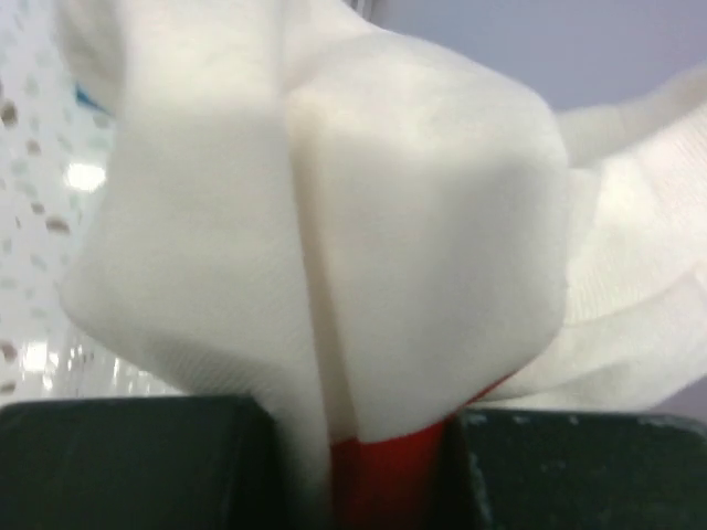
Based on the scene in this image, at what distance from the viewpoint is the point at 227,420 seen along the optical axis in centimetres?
3.3

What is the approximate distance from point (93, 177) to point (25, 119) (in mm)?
74

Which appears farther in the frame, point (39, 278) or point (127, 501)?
point (39, 278)

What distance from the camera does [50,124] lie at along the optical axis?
0.415m

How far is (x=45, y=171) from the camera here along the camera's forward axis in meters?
0.416

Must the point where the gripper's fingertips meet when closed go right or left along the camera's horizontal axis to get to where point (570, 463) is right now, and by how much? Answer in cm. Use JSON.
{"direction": "right", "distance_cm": 1.6}

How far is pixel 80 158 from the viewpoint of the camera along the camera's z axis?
427 millimetres

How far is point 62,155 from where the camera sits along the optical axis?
16.54 inches

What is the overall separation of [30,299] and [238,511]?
49.8cm

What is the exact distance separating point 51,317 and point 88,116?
203mm

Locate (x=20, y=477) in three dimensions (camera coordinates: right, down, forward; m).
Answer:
(-0.024, 0.015, 0.030)

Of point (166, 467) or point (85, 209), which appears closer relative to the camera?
point (166, 467)

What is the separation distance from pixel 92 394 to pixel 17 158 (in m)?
0.242

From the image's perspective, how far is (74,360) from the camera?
17.10 inches

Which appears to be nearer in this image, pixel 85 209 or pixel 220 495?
pixel 220 495

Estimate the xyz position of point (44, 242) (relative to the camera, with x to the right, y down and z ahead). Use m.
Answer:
(-0.310, -0.029, 0.419)

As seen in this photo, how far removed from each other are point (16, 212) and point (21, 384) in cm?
16.7

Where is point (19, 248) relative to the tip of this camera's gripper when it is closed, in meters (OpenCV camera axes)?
(-0.327, -0.040, 0.261)

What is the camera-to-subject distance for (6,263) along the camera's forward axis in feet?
1.336

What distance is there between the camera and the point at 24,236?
41.2 cm

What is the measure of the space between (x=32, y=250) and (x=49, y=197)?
54 millimetres

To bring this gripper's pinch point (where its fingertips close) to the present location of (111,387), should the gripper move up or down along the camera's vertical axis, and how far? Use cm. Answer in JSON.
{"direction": "down", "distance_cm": 10.2}

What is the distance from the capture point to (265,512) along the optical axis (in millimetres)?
35

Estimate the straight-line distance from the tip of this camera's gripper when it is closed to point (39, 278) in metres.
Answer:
0.414

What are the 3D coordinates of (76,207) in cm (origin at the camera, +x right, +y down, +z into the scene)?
(-28.4, -6.5, 42.8)
